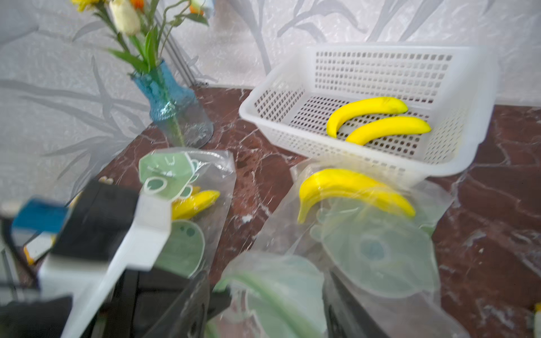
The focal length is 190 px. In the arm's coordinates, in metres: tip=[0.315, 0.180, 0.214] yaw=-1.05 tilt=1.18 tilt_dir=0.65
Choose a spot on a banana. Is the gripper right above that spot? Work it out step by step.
Banana: at (376, 104)
Going straight down, the gripper lands at: (311, 318)
Offset right in the image ≈ 0.182 m
Offset up in the image ≈ 0.325 m
Image right, in the arm's axes = (cos(yaw), sin(yaw)) = (cos(-1.05), sin(-1.05)) = (0.498, -0.867)
Image up, in the arm's axes = (-sin(yaw), cos(yaw)) = (0.867, 0.498)
Move = offset right × image right + offset up × image up = 0.182 × (0.498, -0.867) + 0.325 × (0.867, 0.498) = (0.372, 0.004) m
Target = tip + move = (0.315, 0.180) + (0.372, 0.004) = (0.687, 0.184) m
Distance to move = √(0.372² + 0.004²) = 0.372 m
Lined up (within 0.02 m)? 0.372 ≥ 0.02, so no
